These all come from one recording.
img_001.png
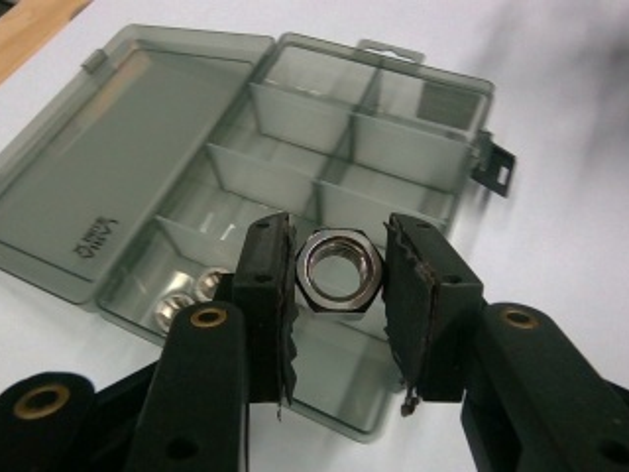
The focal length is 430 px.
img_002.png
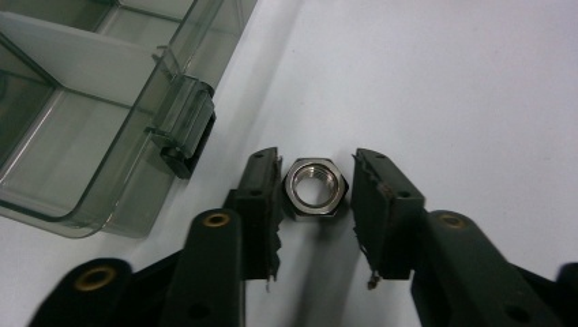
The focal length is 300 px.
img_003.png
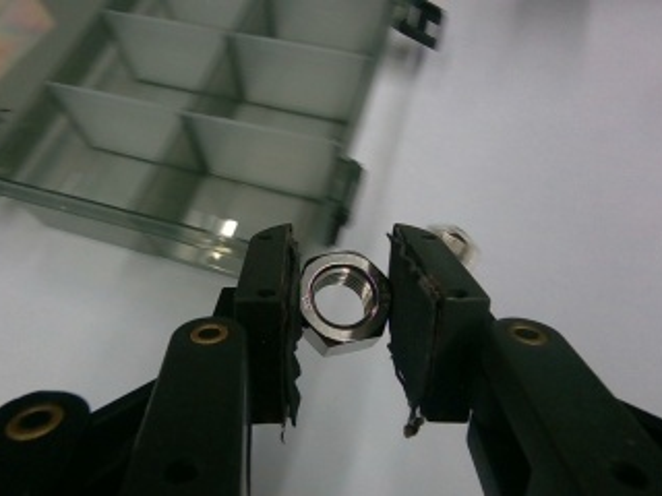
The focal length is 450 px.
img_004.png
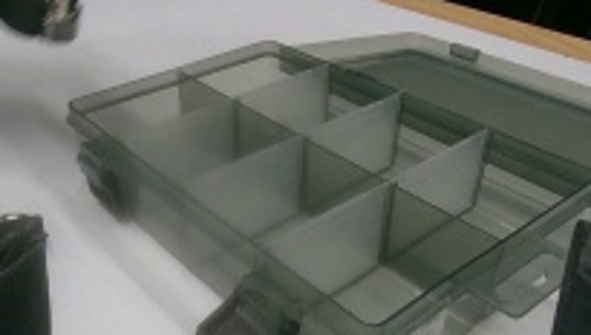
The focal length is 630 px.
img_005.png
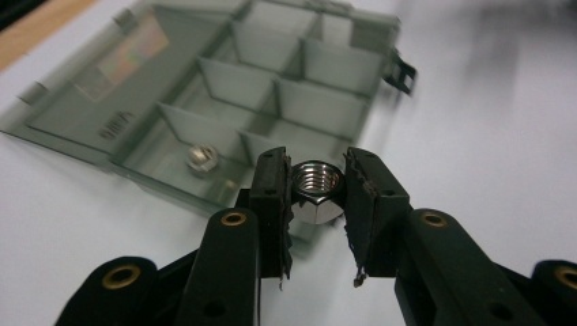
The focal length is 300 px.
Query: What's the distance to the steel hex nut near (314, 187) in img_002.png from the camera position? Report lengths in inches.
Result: Somewhere near 4.4 in.
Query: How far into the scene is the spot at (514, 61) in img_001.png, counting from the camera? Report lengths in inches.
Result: 12.0 in or so.
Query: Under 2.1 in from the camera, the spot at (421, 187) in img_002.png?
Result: No.
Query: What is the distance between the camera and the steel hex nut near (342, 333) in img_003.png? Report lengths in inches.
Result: Approximately 3.7 in.
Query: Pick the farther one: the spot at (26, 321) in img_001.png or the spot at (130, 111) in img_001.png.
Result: It's the spot at (130, 111) in img_001.png.
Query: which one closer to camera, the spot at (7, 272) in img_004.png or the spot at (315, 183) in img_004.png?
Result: The closer one is the spot at (7, 272) in img_004.png.
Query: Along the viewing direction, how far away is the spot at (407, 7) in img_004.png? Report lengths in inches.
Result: Somewhere near 22.2 in.
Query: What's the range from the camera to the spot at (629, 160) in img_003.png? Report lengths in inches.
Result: Somewhere near 8.8 in.
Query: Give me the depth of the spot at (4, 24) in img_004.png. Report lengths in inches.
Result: Approximately 10.0 in.
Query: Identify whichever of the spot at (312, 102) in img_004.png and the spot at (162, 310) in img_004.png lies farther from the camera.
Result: The spot at (312, 102) in img_004.png is the more distant one.
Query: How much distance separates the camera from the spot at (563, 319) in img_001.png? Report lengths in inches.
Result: That's 8.5 in.
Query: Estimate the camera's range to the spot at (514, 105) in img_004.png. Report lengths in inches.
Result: I'd estimate 15.2 in.
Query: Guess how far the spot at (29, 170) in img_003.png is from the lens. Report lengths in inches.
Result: Roughly 7.2 in from the viewpoint.
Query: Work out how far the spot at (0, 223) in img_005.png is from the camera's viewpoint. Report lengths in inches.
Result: Close to 7.8 in.
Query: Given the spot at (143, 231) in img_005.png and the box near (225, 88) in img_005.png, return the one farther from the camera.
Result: My answer is the box near (225, 88) in img_005.png.
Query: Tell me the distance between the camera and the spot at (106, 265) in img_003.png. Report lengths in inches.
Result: It's about 7.4 in away.
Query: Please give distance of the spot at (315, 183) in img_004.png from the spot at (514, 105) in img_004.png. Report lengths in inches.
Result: It comes to 6.6 in.
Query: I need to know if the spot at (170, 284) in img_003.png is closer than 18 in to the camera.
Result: Yes.
